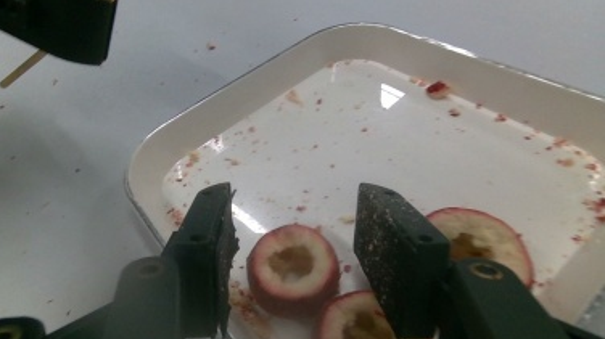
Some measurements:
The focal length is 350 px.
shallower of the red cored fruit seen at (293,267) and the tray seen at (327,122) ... The red cored fruit.
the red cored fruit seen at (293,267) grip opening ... 2.6 centimeters.
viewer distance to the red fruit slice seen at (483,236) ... 9.6 centimeters.
